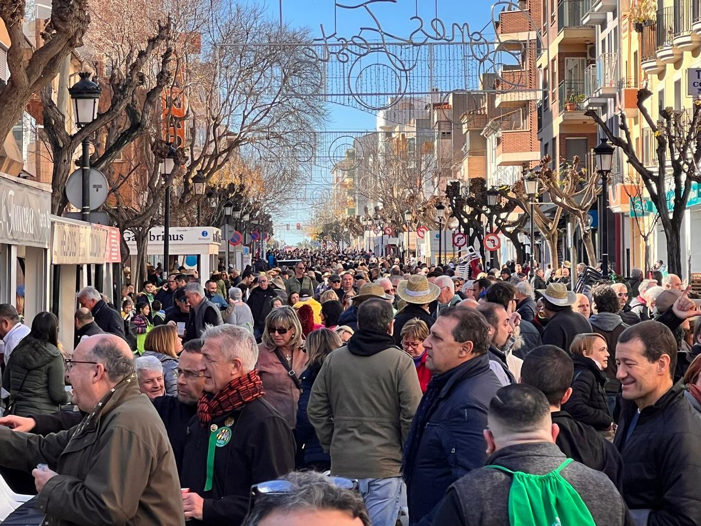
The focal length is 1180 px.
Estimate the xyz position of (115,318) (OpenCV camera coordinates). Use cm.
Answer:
(-294, 70, 1477)

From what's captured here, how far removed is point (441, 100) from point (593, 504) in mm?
29734

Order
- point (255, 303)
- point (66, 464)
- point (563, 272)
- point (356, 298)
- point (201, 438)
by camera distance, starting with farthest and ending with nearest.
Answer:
point (563, 272) → point (255, 303) → point (356, 298) → point (201, 438) → point (66, 464)

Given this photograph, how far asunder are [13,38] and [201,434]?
861 centimetres

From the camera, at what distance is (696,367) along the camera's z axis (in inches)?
233

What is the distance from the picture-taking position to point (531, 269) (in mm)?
37812

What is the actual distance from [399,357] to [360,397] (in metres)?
0.34

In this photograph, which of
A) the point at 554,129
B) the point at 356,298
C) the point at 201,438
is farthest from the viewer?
the point at 554,129

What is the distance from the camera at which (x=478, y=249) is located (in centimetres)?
6856

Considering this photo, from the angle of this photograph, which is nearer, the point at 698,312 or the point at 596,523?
the point at 596,523

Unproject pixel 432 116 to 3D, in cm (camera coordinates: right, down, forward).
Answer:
(363, -646, 5222)

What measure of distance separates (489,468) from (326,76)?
25.4 meters

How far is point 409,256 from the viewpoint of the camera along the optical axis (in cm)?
7588

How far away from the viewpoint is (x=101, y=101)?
44.2 meters

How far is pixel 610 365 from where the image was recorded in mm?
10023

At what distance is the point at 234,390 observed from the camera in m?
5.51

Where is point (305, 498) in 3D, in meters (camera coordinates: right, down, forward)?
(-0.09, 0.45, 2.25)

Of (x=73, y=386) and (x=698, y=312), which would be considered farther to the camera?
(x=698, y=312)

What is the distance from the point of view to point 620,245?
4512 centimetres

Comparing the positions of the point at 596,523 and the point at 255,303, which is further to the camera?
the point at 255,303

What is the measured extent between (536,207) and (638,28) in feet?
47.6

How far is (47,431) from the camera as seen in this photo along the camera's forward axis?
639 centimetres

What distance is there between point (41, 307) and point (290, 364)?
6514 millimetres
